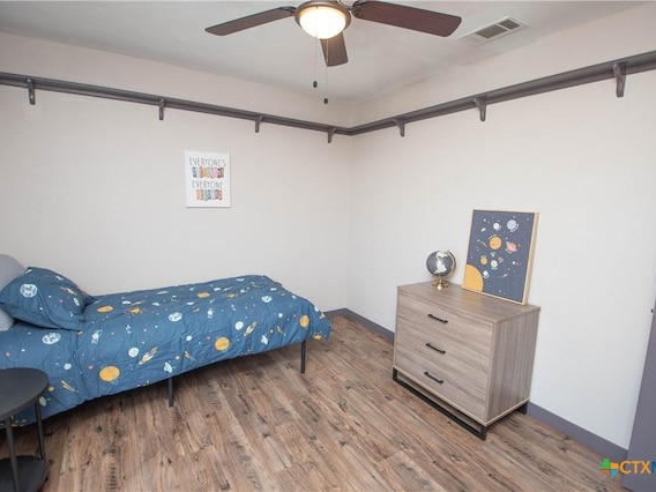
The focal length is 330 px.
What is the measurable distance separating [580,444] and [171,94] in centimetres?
392

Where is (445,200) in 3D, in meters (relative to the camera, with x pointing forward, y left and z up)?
(2.83, -0.99, 0.39)

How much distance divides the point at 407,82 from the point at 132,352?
3.10 meters

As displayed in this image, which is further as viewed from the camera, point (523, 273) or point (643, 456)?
point (523, 273)

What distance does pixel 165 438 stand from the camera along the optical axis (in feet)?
6.58

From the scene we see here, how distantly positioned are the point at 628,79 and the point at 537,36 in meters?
0.64

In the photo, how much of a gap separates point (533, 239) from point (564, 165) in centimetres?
49

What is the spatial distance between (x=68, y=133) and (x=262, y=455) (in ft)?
8.74

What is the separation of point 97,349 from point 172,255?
118 centimetres

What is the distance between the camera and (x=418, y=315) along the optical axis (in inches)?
96.0

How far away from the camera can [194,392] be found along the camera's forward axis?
2490 mm

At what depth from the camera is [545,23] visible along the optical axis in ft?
6.59

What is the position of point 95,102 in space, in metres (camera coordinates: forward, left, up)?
(2.58, 1.80, 1.11)

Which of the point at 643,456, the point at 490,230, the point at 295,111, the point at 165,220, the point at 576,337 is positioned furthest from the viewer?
the point at 295,111

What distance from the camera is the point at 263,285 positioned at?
304 cm

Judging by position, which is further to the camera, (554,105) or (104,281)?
(104,281)

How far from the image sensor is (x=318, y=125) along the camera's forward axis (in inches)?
138

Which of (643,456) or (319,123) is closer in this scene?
(643,456)

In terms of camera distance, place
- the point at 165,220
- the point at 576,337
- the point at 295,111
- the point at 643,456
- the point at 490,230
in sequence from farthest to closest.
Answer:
the point at 295,111
the point at 165,220
the point at 490,230
the point at 576,337
the point at 643,456

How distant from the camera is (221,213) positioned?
3.22 metres

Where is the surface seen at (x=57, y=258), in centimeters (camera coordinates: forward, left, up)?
(257, 208, -9)

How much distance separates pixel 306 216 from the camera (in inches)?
147

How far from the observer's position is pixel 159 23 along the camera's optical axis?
85.2 inches
